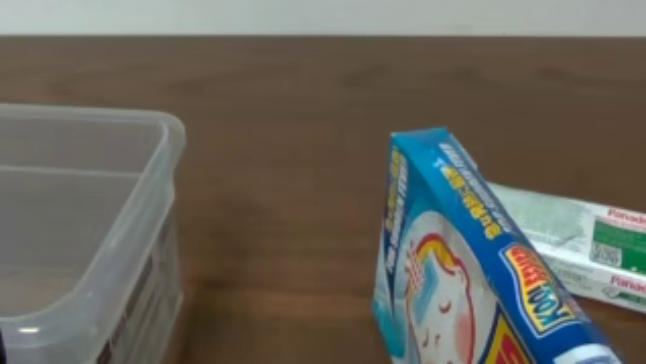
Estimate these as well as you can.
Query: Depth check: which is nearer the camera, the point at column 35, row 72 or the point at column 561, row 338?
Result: The point at column 561, row 338.
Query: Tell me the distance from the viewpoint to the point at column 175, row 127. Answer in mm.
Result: About 282 millimetres.
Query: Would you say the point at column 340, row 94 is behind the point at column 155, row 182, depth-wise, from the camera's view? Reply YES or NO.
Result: YES.
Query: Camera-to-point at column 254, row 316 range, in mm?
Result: About 331 millimetres.
